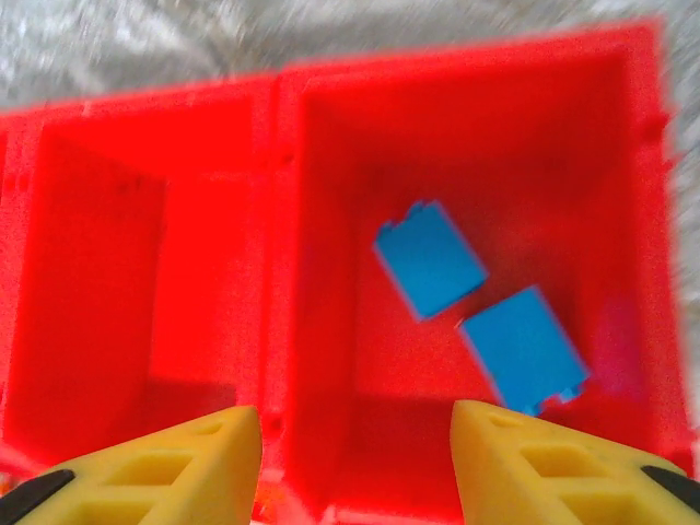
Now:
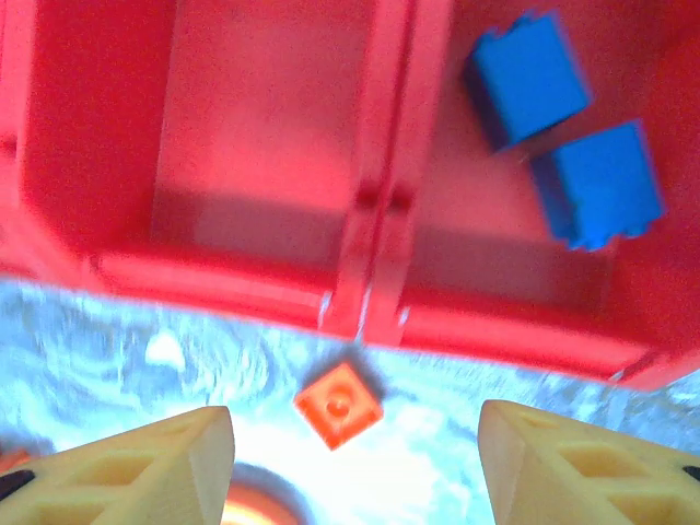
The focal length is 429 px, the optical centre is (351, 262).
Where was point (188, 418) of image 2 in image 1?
on the gripper
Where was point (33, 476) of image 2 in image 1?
on the gripper
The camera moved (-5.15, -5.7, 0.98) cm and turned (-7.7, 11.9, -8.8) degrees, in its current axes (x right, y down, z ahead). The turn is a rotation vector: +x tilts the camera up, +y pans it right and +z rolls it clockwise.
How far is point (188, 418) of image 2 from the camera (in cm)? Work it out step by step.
Match in image 1: it moves with the camera, so can't triangulate
Depth ≈ 8.3 cm
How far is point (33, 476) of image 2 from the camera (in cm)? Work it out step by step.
Match in image 1: it moves with the camera, so can't triangulate
Depth ≈ 6.3 cm
